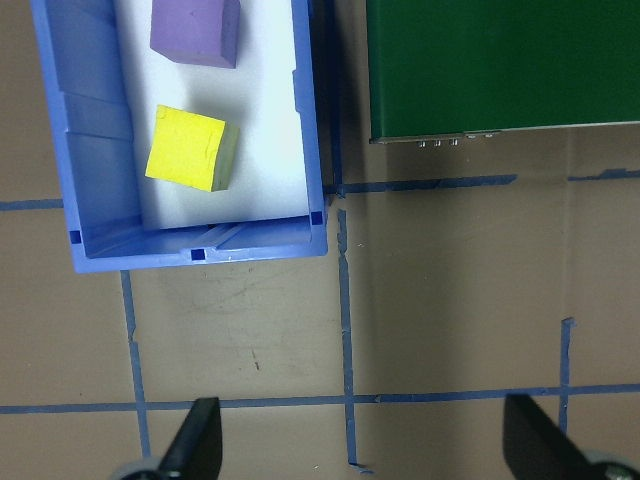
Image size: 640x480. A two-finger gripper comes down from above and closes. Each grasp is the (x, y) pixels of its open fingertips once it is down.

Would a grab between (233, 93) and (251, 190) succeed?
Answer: No

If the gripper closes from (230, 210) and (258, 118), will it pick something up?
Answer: No

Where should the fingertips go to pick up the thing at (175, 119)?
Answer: [[150, 133], [242, 159]]

